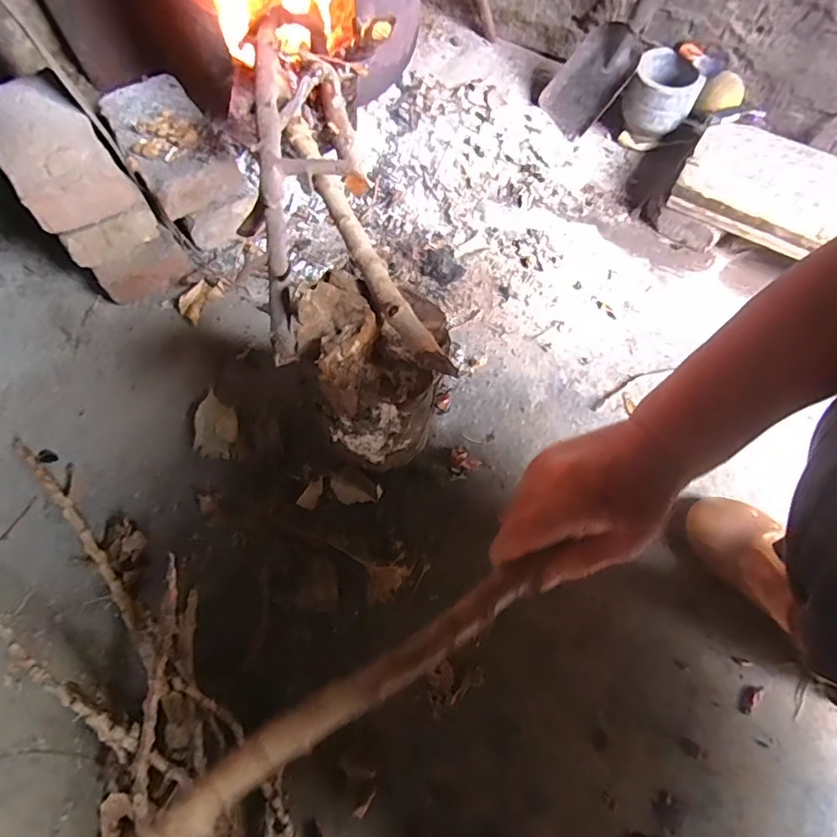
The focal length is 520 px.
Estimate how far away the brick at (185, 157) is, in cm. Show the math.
Endpoints: (137, 82), (213, 208)
Real span ≈ 20.3 cm
Span in pixels = √((213 − 137)² + (208 − 82)²) = 147 px
Depth = focal length × real span / span in pixels = 520 × 20.3 / 147 = 71.8 cm
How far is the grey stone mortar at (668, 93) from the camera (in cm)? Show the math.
Endpoints: (679, 55), (637, 138)
Real span ≈ 15.2 cm
Span in pixels = √((679 − 637)² + (138 − 55)²) = 93 px
Depth = focal length × real span / span in pixels = 520 × 15.2 / 93 = 85.0 cm
